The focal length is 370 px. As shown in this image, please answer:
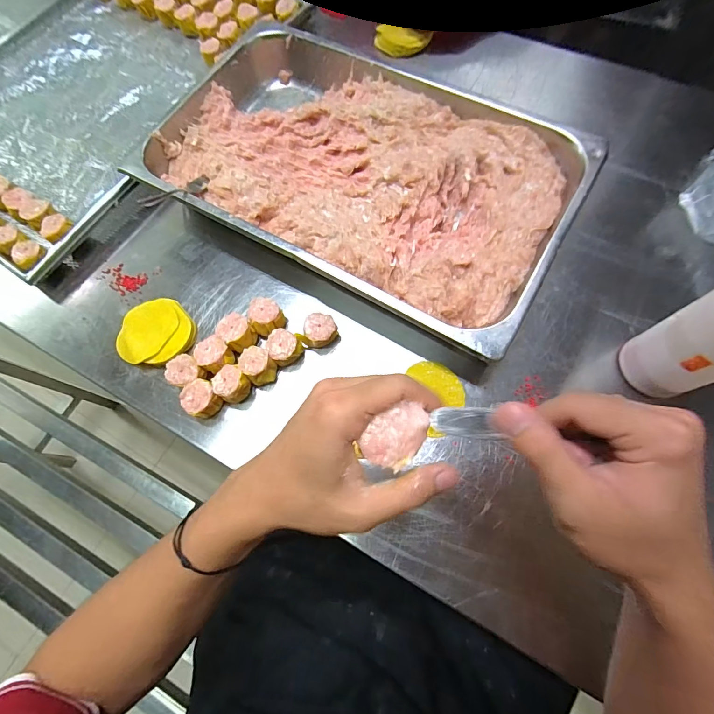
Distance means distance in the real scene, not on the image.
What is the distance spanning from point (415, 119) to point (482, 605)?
1.889 feet

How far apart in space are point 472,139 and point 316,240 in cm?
25.0

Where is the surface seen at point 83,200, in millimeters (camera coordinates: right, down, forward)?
(-398, -228, 546)

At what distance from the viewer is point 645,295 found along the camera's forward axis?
0.456m

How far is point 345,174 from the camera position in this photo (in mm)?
501

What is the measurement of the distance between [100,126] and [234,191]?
320 millimetres

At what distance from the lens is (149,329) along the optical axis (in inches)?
17.78

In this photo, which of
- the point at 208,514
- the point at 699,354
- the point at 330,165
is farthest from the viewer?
the point at 330,165

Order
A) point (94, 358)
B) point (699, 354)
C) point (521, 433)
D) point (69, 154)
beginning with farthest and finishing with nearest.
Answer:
point (69, 154) → point (94, 358) → point (699, 354) → point (521, 433)

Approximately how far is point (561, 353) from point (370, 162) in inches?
13.30

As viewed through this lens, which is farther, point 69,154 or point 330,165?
point 69,154

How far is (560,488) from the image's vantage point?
0.190 meters

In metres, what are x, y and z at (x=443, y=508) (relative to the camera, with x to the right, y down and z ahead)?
(0.088, 0.155, 0.382)

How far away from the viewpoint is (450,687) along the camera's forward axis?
354 mm

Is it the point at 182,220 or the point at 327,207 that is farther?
the point at 182,220

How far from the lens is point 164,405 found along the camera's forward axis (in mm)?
437

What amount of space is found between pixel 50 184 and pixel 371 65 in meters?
0.501

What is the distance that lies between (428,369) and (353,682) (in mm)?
292

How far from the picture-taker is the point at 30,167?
56.8 cm

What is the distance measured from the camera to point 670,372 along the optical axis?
35.9 centimetres

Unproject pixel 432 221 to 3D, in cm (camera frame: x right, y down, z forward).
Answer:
(9.5, -17.0, 47.2)

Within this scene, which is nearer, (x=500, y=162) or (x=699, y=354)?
(x=699, y=354)

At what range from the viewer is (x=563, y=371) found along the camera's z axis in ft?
1.401
